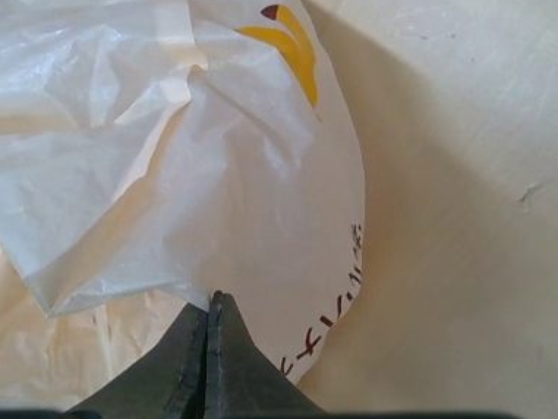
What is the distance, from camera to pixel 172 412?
75mm

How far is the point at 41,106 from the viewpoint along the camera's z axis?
0.21m

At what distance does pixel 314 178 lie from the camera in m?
0.21

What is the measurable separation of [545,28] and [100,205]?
0.20m

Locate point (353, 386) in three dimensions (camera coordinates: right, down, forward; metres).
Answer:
(0.039, 0.093, 0.306)

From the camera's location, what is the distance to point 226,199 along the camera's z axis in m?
0.18

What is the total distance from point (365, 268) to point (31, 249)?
0.18m

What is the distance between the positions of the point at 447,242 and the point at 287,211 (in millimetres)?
109

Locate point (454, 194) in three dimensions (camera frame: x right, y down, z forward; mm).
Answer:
(81, -7, 277)

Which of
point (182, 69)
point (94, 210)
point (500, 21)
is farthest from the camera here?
point (500, 21)

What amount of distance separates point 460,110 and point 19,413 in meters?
0.27

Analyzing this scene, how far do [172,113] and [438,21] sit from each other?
0.506 ft

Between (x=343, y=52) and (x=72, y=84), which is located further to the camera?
(x=343, y=52)

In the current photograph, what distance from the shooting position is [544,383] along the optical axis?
0.26 m

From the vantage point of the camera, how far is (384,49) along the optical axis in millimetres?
296

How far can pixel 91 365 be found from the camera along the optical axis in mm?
228

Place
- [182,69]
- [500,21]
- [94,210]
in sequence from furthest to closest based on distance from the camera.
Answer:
[500,21] → [182,69] → [94,210]

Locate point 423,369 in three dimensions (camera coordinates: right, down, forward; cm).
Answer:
(7.0, 7.8, 28.5)

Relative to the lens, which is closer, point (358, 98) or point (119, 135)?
point (119, 135)

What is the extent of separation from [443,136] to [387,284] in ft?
0.25

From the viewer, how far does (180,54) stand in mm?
210

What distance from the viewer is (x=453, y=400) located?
0.910 feet

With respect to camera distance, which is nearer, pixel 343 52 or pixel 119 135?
pixel 119 135
